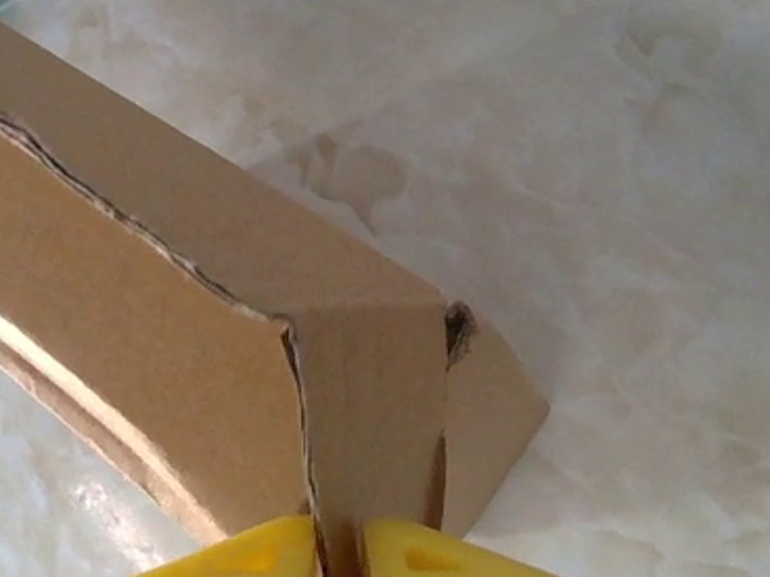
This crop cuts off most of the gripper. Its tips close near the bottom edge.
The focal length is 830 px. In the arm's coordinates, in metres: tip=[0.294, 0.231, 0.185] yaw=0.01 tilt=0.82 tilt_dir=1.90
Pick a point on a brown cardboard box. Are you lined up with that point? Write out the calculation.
Brown cardboard box: pixel (256, 364)
Where the gripper would land, going straight down: (521, 533)
Gap right in the picture ≈ -0.020 m
Gap up in the picture ≈ 0.026 m
Picture right, in the arm's axes = (cos(yaw), sin(yaw)) = (cos(0.01), sin(0.01)) = (1.000, 0.010)
Picture up, in the arm's axes = (-sin(yaw), cos(yaw)) = (-0.010, 1.000)
Move = gap right × picture right + gap up × picture up = -0.020 × (1.000, 0.010) + 0.026 × (-0.010, 1.000) = (-0.020, 0.026) m
New position = tip + move = (0.294, 0.231) + (-0.020, 0.026) = (0.274, 0.257) m
Distance to move = √((-0.020)² + 0.026²) = 0.033 m
Lined up (within 0.02 m)? 0.033 ≥ 0.02, so no
